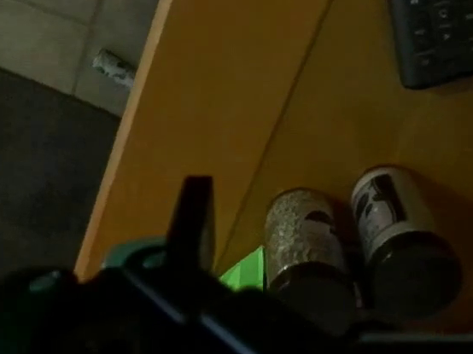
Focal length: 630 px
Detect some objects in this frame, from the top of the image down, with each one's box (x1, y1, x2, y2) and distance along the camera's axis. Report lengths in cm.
- spice jar: [351, 167, 462, 322], 31.4 cm
- spice jar: [264, 189, 356, 334], 32.0 cm

